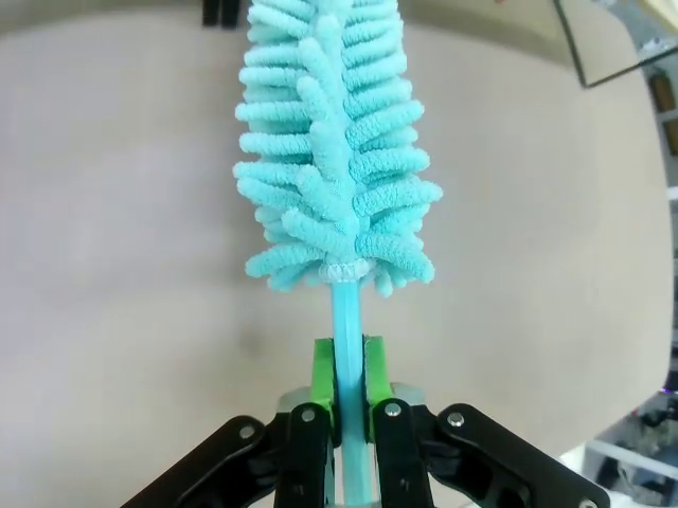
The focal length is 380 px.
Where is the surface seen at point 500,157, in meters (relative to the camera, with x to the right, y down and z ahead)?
(0.144, -0.092, 0.314)

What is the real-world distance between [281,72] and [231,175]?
0.447ft

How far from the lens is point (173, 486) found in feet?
0.242

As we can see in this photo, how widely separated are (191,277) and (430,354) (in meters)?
0.188

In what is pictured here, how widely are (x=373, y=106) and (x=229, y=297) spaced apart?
0.169 m

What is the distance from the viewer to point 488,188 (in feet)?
1.014

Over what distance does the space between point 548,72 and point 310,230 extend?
38.1 cm

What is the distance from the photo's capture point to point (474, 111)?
30.5 cm

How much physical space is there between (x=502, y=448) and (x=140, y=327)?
0.223 m

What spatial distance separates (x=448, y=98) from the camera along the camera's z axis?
0.975 ft

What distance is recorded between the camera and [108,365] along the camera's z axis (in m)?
0.218

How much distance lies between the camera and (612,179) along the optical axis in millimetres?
375

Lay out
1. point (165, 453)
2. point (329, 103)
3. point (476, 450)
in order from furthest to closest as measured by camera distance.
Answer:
point (165, 453) > point (329, 103) > point (476, 450)

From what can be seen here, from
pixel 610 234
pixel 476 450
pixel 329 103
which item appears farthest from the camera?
pixel 610 234

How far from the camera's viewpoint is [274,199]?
0.119m

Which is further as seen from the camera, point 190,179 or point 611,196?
point 611,196

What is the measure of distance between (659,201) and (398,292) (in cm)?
46.5

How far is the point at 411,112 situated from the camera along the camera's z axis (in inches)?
4.66

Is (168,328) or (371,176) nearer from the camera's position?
(371,176)

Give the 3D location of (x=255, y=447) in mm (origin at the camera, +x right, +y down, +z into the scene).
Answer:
(-22, 50, 93)

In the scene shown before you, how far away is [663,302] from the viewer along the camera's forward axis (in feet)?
1.409

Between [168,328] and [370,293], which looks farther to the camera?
[370,293]

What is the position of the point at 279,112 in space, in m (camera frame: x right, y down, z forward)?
(-0.020, -0.048, 0.118)
